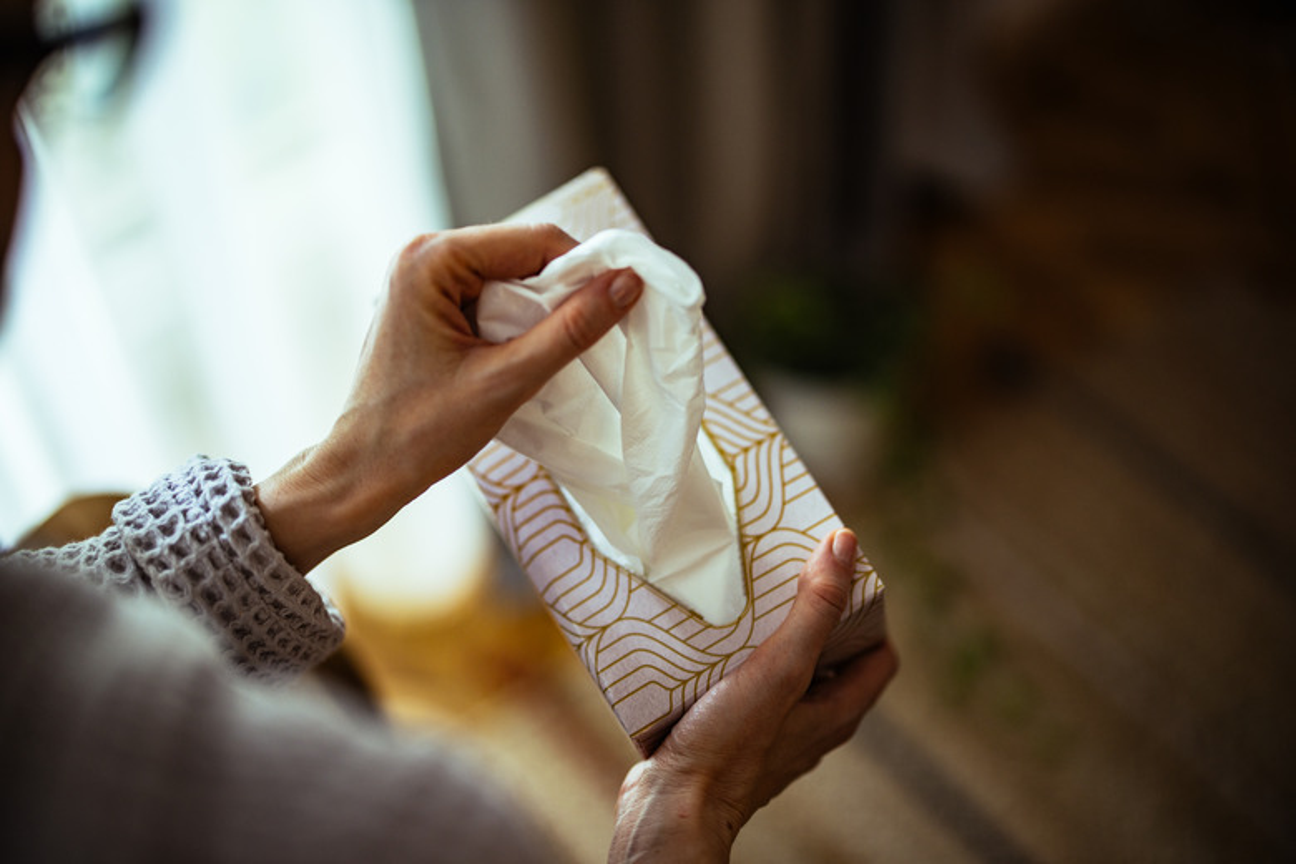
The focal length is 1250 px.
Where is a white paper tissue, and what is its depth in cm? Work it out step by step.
Position in the image: (630, 422)
Edge pixels: (570, 253), (710, 622)
Size in pixels = √((710 - 570)² + (622 - 253)²) = 395 px
Actual size ≈ 14.9 cm
Depth = focal length · actual size / size in pixels = 1250 · 14.9 / 395 = 47.2 cm
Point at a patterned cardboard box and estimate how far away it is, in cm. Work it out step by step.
Position in the image: (628, 607)
Edge pixels: (574, 183), (708, 687)
Size in pixels = √((708 - 574)² + (687 - 183)²) = 522 px
Actual size ≈ 20.2 cm
Depth = focal length · actual size / size in pixels = 1250 · 20.2 / 522 = 48.4 cm
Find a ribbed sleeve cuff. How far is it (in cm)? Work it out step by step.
Position in the image: (228, 567)
Edge pixels: (152, 486), (316, 662)
Size in pixels = √((316 - 152)² + (662 - 486)²) = 241 px
Actual size ≈ 8.7 cm
Depth = focal length · actual size / size in pixels = 1250 · 8.7 / 241 = 45.1 cm
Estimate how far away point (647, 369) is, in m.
0.460
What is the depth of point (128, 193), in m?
0.677
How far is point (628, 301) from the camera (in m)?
0.451
